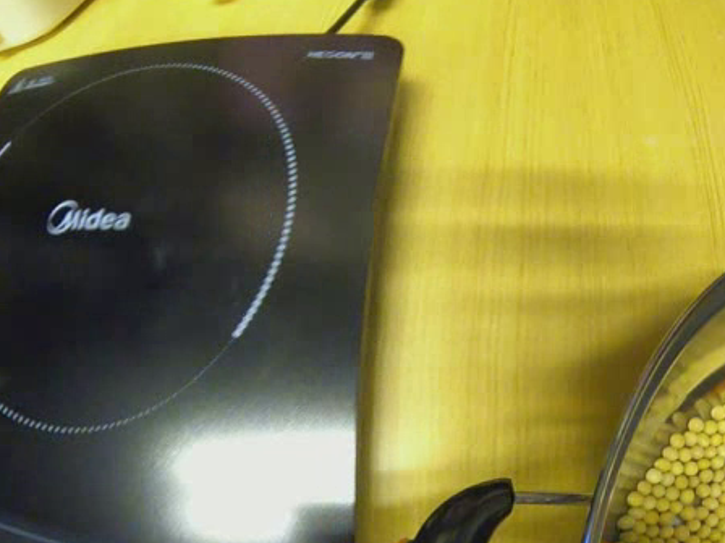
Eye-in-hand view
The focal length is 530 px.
### ok so the spot at pixel x=649, y=267 and the spot at pixel x=698, y=79, which one is further away from the camera in this shot
Reply in plain English.
Comparing the spot at pixel x=649, y=267 with the spot at pixel x=698, y=79, the object at greater depth is the spot at pixel x=698, y=79.

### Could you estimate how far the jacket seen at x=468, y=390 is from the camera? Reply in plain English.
This photo doesn't show any jacket.

### Any cooktop in view? Write 1 for yes and 0 for no.
1

